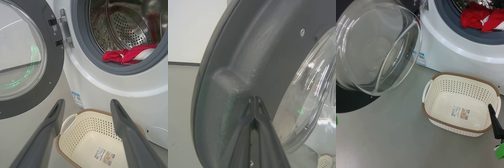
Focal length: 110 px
[request] Estimate the camera's range to pixel (182, 136).
[1] 60.0 cm
[2] 38.3 cm
[3] 93.9 cm
[4] 24.5 cm
[reply] 1
[request] Range to pixel (191, 152)?
[1] 53.5 cm
[2] 90.9 cm
[reply] 1
[request] Given pixel (180, 21) and pixel (189, 102), return the one farther from the camera.
[1] pixel (189, 102)
[2] pixel (180, 21)
[reply] 2
[request] How far is pixel (189, 102) away from pixel (182, 136)?
[1] 27.3 cm
[2] 39.2 cm
[3] 80.7 cm
[4] 56.2 cm
[reply] 1
